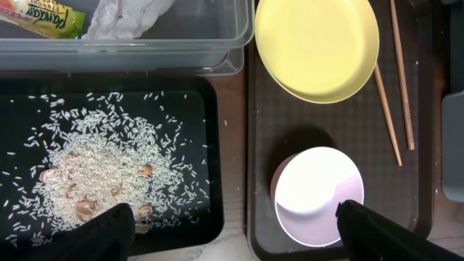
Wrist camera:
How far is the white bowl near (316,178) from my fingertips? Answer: Approx. 26 cm.
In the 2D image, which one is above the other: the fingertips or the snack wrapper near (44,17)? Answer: The snack wrapper near (44,17).
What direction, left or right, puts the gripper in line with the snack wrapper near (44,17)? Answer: Left.
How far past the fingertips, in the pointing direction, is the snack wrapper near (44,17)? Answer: Approx. 20 cm.
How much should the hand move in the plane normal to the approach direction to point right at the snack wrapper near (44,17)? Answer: 20 cm to the left / 7 cm up.
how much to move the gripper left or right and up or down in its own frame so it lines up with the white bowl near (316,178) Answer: 11 cm to the right / 13 cm down.
